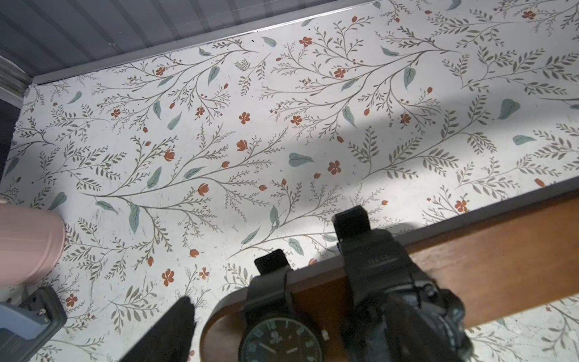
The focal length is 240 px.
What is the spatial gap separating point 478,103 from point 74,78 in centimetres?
61.3

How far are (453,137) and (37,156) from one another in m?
0.591

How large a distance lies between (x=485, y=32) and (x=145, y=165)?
0.492 meters

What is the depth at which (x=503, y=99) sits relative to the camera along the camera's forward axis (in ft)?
0.968

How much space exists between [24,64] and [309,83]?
514 millimetres

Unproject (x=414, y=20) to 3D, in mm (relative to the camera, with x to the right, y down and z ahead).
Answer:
(178, -215, 343)

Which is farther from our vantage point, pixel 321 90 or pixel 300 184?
pixel 321 90

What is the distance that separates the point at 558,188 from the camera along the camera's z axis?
0.414 feet

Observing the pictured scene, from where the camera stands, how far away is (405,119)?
0.997ft

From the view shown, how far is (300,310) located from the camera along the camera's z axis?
0.120 meters

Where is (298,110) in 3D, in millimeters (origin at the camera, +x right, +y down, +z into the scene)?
(12, -89, 327)

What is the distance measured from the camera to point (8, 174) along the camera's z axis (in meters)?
0.365

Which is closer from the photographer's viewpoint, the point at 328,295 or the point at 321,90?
the point at 328,295

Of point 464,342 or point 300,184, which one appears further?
point 300,184

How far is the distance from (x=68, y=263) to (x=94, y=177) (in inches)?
4.29

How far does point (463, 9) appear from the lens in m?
0.337

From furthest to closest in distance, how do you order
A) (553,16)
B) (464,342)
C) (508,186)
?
(553,16), (508,186), (464,342)

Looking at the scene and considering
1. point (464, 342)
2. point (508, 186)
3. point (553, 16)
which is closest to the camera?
point (464, 342)

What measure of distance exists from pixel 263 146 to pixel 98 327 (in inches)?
10.96

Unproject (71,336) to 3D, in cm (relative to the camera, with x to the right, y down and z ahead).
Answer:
(-25.6, 17.0, 28.6)

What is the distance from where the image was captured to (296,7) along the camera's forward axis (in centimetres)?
39.6

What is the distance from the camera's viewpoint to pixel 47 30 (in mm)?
367

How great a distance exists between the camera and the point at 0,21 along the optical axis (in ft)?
1.135
